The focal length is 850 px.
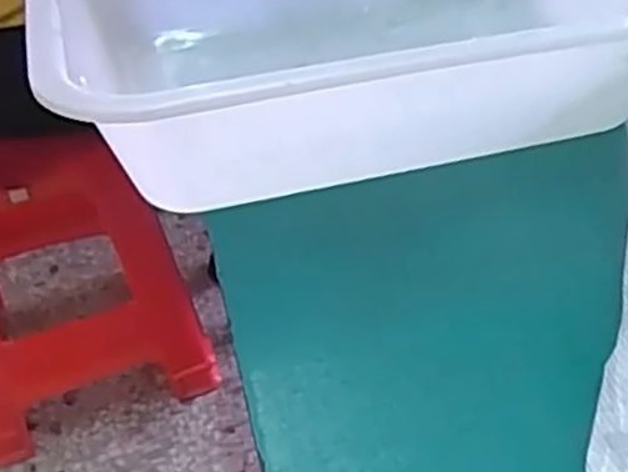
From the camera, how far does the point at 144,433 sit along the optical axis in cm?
137.1

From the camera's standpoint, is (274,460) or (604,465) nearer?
(604,465)

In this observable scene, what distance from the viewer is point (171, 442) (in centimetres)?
135.4

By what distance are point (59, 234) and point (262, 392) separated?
3.893ft

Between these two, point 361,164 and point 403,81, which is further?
point 361,164

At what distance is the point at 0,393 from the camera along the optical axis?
4.152 ft

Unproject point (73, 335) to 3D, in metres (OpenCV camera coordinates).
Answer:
(-0.345, 0.145, 1.266)

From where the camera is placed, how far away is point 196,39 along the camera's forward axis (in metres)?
0.654

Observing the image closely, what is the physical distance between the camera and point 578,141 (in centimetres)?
50.5

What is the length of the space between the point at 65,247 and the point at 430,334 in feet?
4.769

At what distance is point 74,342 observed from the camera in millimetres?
1256

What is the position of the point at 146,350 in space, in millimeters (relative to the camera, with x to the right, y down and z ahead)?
(-245, 170, 1280)

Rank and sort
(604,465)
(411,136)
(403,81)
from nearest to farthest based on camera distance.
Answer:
(604,465), (403,81), (411,136)

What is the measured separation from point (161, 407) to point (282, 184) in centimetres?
100.0

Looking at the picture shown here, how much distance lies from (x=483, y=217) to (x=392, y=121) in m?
0.074

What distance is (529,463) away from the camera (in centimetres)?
33.5

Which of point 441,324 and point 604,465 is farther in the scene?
point 441,324

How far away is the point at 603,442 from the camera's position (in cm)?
31.6

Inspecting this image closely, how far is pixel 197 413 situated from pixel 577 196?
3.408 ft

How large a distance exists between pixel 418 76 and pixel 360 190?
0.316ft

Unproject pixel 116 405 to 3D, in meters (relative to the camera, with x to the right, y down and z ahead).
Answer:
(-0.318, 0.277, 1.412)

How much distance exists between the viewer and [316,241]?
0.463 m

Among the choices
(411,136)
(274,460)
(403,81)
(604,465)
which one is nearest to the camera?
(604,465)
